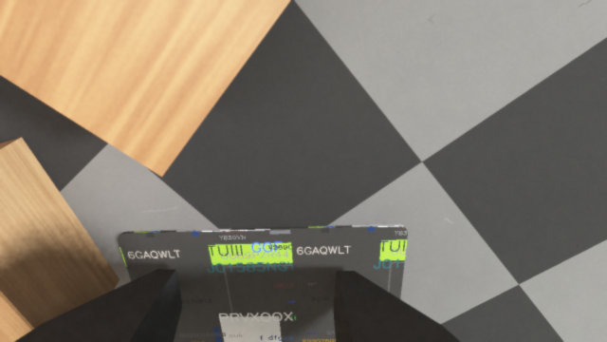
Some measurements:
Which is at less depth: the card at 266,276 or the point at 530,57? the point at 530,57
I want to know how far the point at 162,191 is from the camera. 10.4 centimetres
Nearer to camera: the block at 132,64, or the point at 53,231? the block at 132,64
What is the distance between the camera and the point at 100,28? 5.1 centimetres
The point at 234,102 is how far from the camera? 9.2 centimetres
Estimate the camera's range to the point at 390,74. 8.9 centimetres
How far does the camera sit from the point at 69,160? 10.0 centimetres
